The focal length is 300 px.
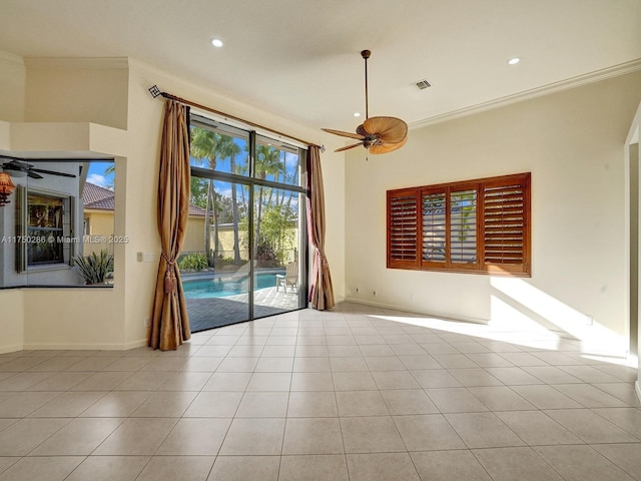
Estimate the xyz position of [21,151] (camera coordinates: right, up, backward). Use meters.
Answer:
(-3.59, 1.06, -3.56)

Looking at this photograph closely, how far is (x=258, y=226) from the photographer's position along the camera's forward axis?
5250mm

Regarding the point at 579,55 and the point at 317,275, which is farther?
the point at 317,275

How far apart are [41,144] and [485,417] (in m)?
5.39

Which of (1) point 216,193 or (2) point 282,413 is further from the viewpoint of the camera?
(1) point 216,193

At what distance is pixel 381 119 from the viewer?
10.3ft

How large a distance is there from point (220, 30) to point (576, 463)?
4.65 metres

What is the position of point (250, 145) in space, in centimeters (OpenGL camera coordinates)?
(-119, 161, -506)

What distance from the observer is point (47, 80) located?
3770 mm

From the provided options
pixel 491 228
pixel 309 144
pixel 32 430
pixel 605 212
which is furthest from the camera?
pixel 309 144

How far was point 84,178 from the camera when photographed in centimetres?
395

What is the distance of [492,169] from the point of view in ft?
15.7

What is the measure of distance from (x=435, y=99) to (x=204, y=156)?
367 cm

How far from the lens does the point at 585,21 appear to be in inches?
116

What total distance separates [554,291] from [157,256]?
554 centimetres

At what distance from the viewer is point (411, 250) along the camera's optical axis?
5.67 metres

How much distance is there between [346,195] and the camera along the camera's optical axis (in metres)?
6.70

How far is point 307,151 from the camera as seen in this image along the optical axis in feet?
19.4

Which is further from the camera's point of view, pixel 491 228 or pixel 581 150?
pixel 491 228

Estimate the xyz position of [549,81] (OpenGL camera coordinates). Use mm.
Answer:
(3147, 2183, -4082)

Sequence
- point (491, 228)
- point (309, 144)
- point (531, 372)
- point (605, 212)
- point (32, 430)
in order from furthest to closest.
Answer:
point (309, 144)
point (491, 228)
point (605, 212)
point (531, 372)
point (32, 430)

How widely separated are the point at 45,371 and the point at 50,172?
251cm

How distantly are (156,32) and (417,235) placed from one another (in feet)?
15.8
